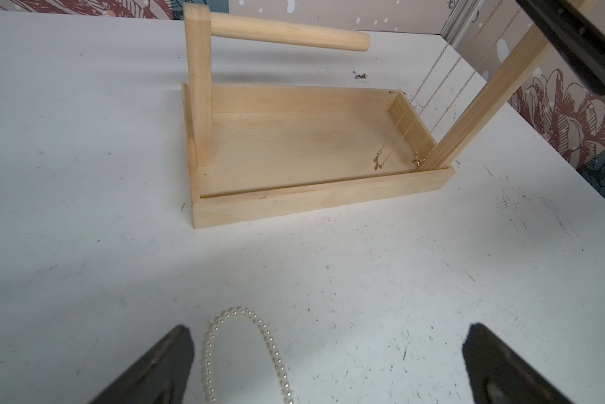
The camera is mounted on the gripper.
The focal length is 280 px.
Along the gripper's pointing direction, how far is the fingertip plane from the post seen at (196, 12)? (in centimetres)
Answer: The post seen at (196, 12): 14.9 centimetres.
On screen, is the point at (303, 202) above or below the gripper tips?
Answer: In the 2D image, the point at (303, 202) is above the gripper tips.
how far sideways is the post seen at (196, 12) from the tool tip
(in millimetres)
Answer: For the post seen at (196, 12): 86 millimetres left.
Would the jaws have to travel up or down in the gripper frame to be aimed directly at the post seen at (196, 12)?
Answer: It's up.
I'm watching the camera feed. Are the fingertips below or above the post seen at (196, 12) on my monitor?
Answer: In the 2D image, the fingertips are below the post seen at (196, 12).
